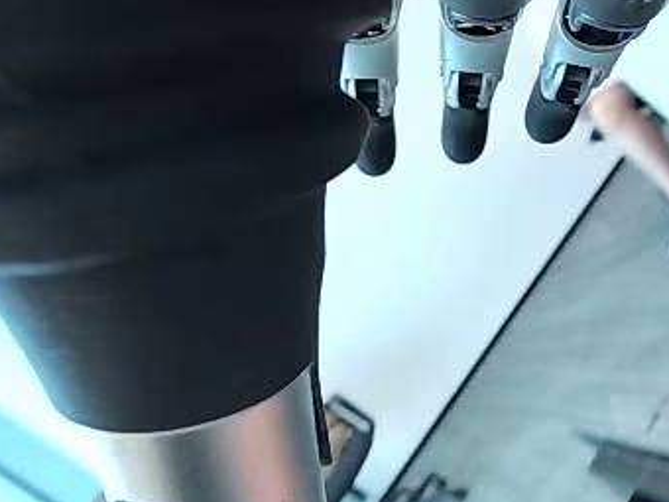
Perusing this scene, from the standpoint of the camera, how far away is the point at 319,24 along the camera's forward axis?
61mm

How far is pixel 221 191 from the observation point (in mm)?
62

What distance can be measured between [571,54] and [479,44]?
0.022m

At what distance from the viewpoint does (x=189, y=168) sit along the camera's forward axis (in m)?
0.060

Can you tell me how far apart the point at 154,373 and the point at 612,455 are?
445mm

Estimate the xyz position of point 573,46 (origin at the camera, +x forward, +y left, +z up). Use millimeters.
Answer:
(130, -53, 45)

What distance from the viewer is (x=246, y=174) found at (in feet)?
0.205

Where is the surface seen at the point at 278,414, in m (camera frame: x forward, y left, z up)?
(0.079, 0.007, -0.022)

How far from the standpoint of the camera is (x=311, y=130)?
6.5 cm

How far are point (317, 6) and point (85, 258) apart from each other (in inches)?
1.34

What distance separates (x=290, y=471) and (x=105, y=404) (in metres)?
0.026

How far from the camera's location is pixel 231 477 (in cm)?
7.7

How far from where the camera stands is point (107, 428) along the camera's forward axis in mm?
75

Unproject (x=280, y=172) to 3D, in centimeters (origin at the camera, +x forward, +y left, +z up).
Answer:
(6.4, 0.5, 0.8)

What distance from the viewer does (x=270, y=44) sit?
0.193 ft

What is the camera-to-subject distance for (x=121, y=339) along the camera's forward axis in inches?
2.70

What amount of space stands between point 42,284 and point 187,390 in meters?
0.019

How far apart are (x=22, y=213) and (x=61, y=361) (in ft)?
0.066
